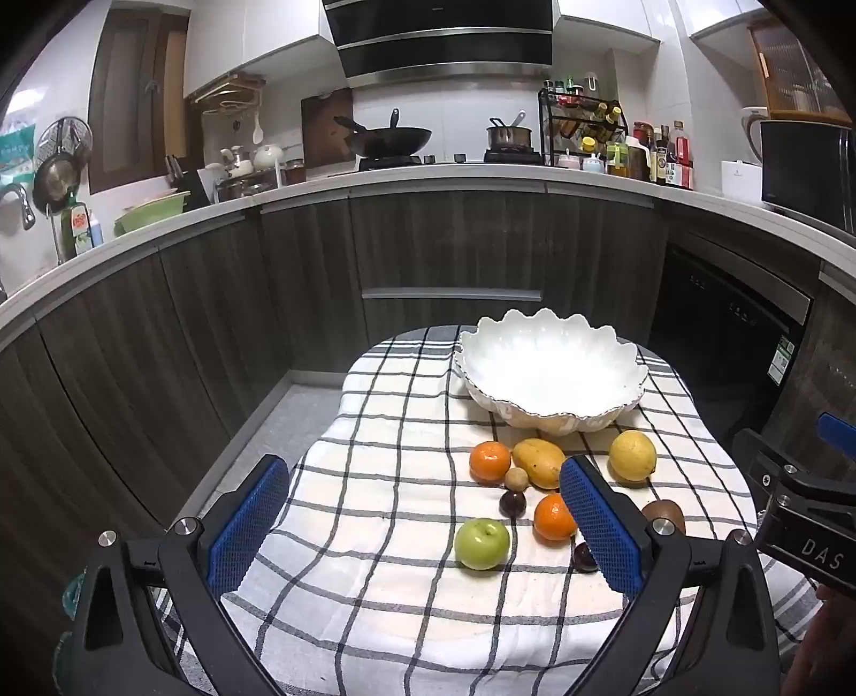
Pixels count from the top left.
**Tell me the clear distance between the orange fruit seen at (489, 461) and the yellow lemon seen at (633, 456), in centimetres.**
12

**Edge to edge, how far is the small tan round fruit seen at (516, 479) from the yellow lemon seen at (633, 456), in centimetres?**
10

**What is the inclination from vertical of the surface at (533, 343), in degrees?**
46

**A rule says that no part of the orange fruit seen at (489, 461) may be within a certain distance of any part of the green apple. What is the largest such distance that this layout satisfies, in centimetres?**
7

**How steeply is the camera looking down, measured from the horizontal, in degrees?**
28

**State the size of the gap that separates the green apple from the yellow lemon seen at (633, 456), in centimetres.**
16

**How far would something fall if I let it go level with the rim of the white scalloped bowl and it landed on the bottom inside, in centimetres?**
6

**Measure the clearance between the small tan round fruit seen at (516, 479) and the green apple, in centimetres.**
7

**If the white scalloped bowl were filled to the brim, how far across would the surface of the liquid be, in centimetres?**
27

